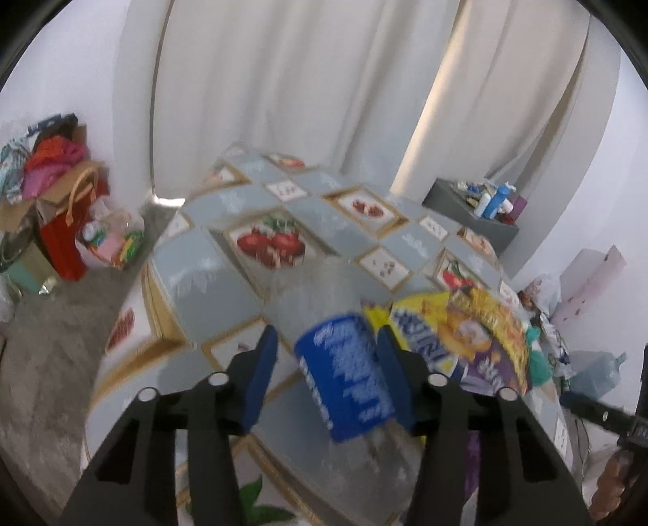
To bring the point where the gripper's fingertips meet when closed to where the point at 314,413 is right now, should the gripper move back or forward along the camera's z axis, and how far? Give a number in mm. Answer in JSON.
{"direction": "forward", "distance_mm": 48}

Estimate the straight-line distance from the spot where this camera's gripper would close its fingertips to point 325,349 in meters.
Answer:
0.036

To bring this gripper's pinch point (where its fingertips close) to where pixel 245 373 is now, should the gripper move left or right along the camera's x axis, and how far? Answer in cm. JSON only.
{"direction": "left", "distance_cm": 2.8}

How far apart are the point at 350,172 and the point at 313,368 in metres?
1.043

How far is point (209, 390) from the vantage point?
7.0 centimetres

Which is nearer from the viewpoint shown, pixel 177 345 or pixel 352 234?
pixel 177 345

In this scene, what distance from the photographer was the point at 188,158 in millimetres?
935

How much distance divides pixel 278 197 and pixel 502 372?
1.245ft

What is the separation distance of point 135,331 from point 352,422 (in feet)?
0.633

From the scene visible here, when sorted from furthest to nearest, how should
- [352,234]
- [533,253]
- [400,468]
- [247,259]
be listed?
1. [533,253]
2. [352,234]
3. [247,259]
4. [400,468]

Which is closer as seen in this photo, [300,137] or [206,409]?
[206,409]

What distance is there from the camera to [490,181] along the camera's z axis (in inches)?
44.72

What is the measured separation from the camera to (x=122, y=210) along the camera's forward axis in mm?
744

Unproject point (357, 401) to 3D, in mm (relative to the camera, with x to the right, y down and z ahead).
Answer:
(20, 78, 138)

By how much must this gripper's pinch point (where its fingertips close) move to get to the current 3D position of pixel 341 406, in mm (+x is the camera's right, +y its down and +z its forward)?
(11, 48, 10)

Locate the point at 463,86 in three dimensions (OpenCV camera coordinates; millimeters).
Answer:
(572, -768, 689)

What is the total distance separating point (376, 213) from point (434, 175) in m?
0.768

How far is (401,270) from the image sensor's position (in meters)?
0.340

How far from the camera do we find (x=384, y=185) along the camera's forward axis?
1.058m

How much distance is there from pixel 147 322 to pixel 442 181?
47.68 inches

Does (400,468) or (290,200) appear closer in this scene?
(400,468)

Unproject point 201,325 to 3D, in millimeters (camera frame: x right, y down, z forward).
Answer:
(-109, 45, 200)

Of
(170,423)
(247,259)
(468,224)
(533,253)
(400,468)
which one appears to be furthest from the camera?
(533,253)

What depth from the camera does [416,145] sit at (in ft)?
3.011

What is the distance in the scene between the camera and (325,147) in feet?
3.232

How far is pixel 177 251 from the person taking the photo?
9.74 inches

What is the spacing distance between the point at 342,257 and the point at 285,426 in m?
0.216
